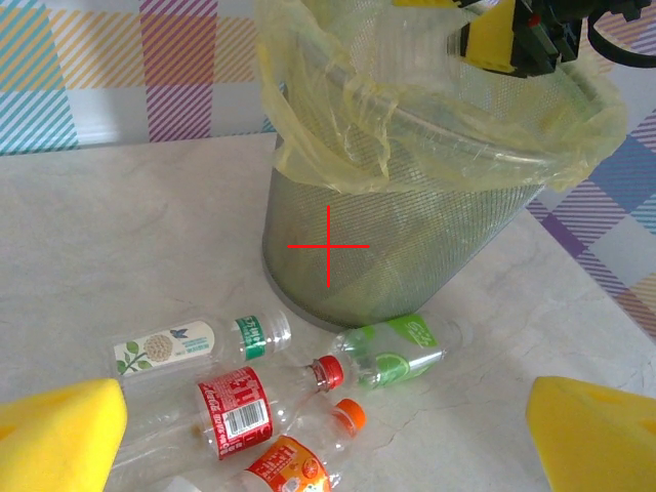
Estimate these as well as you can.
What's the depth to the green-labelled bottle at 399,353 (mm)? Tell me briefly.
That's 383 mm.

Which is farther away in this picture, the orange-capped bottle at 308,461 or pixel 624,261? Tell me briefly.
Pixel 624,261, I'd say.

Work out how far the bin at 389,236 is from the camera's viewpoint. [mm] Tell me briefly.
It's about 311 mm away.

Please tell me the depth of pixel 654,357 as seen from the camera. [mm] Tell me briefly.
Maybe 552 mm.

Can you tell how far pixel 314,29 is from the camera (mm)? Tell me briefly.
I'd estimate 245 mm.

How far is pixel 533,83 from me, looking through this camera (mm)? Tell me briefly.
379 mm, roughly.

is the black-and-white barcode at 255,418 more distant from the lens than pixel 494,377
No

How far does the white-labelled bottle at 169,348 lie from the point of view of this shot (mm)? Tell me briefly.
Roughly 327 mm.

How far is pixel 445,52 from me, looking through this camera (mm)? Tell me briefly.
Close to 419 mm.

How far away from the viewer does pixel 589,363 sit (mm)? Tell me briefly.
Depth: 515 mm.

